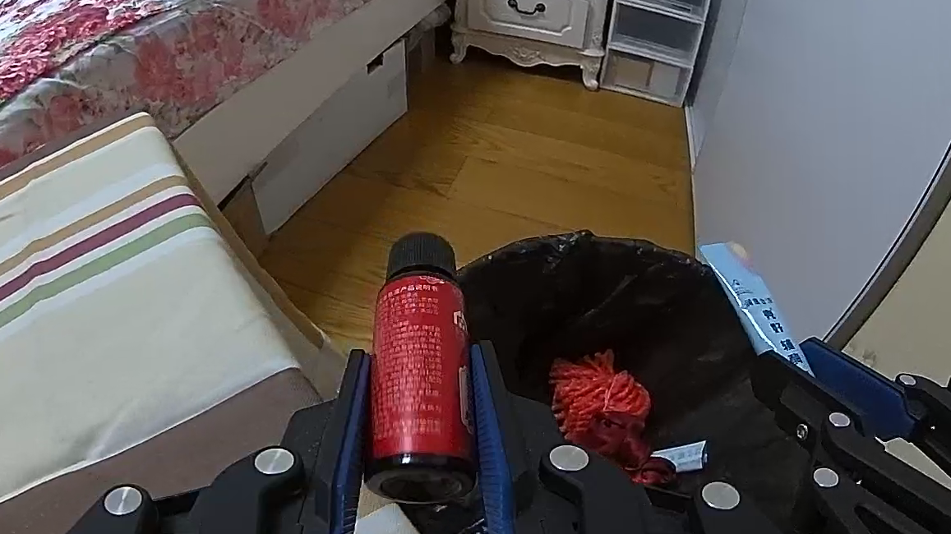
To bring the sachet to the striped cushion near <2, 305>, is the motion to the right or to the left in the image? left
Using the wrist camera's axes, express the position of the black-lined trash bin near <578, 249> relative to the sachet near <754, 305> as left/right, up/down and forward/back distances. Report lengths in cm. left by 1.8 cm; up by 1.7 cm; forward by 16.5 cm
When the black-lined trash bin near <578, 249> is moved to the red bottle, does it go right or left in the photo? left
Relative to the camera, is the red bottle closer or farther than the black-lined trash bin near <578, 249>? closer
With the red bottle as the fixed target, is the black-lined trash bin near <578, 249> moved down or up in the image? down
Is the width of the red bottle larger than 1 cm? yes
